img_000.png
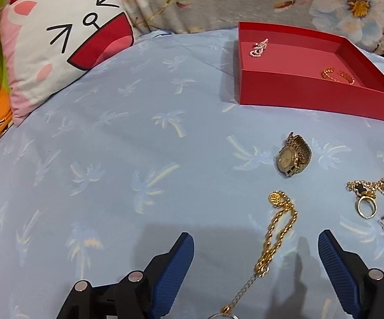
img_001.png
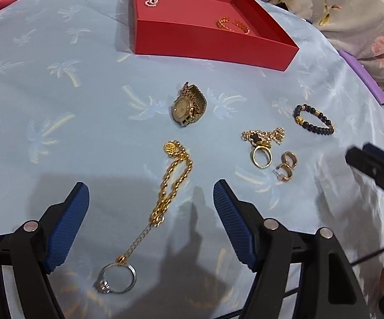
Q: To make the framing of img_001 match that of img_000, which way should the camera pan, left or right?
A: left
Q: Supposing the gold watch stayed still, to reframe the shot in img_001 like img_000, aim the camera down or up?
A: up
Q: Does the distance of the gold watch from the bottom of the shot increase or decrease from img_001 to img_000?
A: decrease
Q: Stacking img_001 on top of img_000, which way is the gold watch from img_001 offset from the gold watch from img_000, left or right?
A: left
